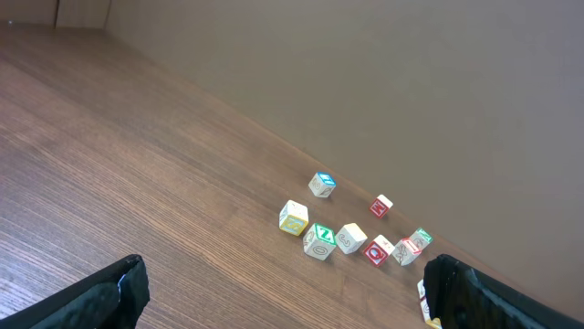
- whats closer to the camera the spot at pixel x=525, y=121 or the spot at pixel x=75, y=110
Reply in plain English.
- Comparing the spot at pixel x=525, y=121 and the spot at pixel x=75, y=110, the smaller distance from the camera belongs to the spot at pixel x=75, y=110.
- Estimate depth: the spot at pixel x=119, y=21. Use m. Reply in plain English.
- Measured from the camera, the spot at pixel x=119, y=21 is 0.623 m away.
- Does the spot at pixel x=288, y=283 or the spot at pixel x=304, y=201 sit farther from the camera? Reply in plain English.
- Of the spot at pixel x=288, y=283 and the spot at pixel x=304, y=201, the more distant from the viewpoint is the spot at pixel x=304, y=201.
